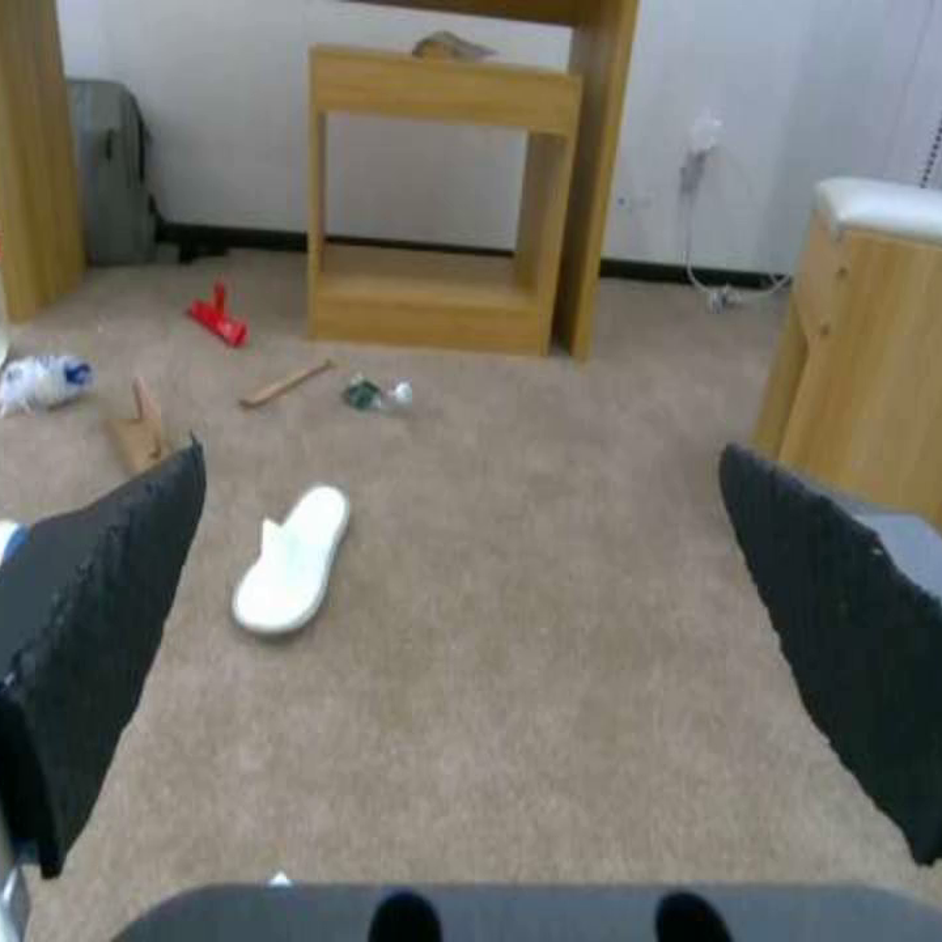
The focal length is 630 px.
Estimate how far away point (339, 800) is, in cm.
63.3
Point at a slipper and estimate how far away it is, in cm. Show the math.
Location: (279, 593)
Edges: (262, 546), (328, 574)
Span in the image = √((328 - 262)² + (574 - 546)²) = 72 px
Actual span ≈ 9.5 cm
Distance = focal length × actual span / span in the image = 630 × 9.5 / 72 = 83.1 cm
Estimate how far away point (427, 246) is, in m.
2.08
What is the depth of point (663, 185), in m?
2.05
